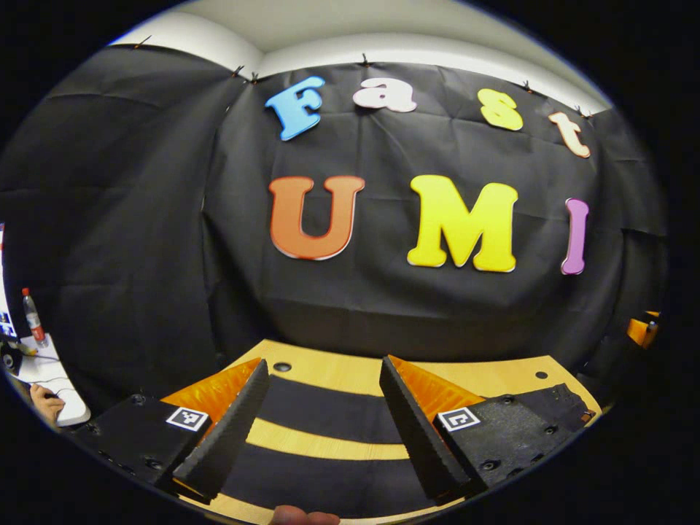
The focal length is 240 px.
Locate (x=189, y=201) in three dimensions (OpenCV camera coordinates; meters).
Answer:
(-0.588, -0.265, 0.691)

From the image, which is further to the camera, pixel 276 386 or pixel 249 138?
pixel 249 138

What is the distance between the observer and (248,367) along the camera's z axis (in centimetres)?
11.8

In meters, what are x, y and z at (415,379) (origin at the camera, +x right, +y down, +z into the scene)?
(0.038, 0.073, 0.110)

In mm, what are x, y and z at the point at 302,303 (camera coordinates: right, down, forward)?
(-148, 149, 718)

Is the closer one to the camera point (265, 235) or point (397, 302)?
point (397, 302)

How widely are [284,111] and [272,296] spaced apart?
0.81 m

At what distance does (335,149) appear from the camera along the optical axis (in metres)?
0.69

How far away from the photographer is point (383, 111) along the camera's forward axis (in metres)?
0.64

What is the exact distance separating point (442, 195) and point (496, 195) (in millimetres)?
181

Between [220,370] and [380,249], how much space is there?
33.35 inches

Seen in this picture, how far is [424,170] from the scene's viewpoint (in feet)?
2.08

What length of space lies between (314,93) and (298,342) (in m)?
1.08

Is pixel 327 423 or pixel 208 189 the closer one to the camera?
pixel 327 423

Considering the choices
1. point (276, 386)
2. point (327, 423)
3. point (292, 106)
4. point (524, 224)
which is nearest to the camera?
point (327, 423)

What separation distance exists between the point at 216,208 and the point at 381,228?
59.7 cm

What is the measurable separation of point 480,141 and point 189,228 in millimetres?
1079

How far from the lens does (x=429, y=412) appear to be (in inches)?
3.04

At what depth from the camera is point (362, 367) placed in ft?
2.04

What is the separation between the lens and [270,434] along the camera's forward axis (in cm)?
30.1

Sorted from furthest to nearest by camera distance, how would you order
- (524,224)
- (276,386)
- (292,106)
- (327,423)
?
(292,106), (524,224), (276,386), (327,423)

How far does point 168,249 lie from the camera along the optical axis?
634 mm

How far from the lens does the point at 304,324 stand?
73.1 cm
